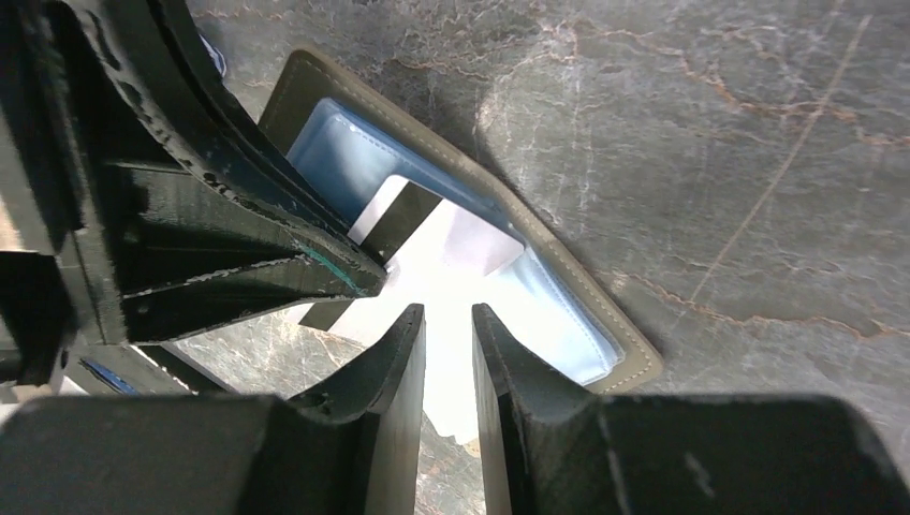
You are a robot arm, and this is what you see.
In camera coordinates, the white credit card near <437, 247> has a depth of 6.3 in.
